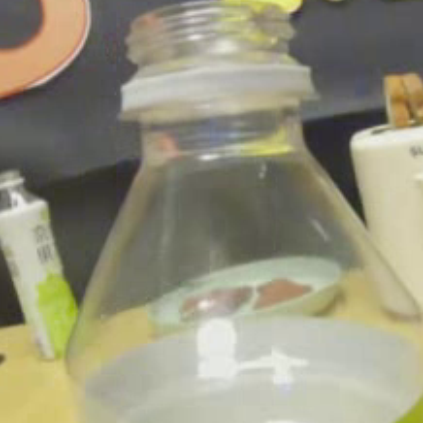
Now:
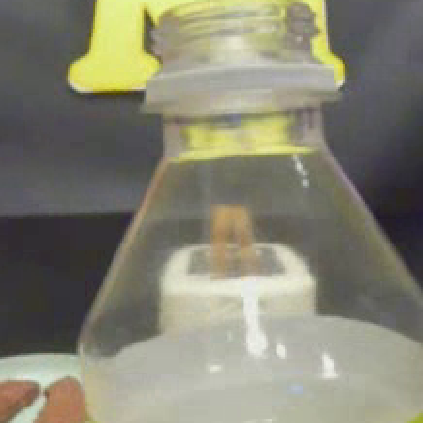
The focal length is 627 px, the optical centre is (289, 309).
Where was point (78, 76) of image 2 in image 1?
hidden
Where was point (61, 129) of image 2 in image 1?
hidden
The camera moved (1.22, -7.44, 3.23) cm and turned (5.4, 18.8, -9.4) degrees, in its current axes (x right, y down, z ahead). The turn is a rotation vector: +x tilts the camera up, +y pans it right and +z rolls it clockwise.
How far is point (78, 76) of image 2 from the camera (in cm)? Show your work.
Same point in image 1: hidden, so can't triangulate
Depth by eye ≈ 65.7 cm
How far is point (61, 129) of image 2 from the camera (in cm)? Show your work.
Same point in image 1: hidden, so can't triangulate
Depth by eye ≈ 66.2 cm
